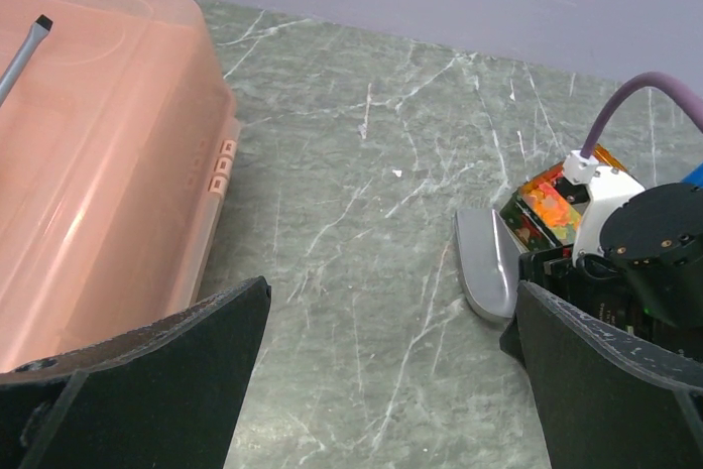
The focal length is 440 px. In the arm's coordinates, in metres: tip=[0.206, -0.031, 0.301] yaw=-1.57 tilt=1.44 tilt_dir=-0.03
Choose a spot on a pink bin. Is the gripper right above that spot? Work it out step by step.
Pink bin: pixel (111, 137)
Going straight down, the gripper lands at: (323, 421)
Offset right in the image ≈ -0.154 m
Offset up in the image ≈ 0.118 m
Image right, in the arm's axes = (cos(yaw), sin(yaw)) = (cos(-1.57), sin(-1.57)) = (0.001, -1.000)
Image up, in the arm's axes = (-sin(yaw), cos(yaw)) = (1.000, 0.001)
Move = offset right × image right + offset up × image up = -0.154 × (0.001, -1.000) + 0.118 × (1.000, 0.001) = (0.118, 0.154) m
New position = tip + move = (0.206, -0.031) + (0.118, 0.154) = (0.324, 0.123) m
Length of the move = √(0.118² + 0.154²) = 0.194 m
Lined up (within 0.02 m)? 0.194 ≥ 0.02, so no
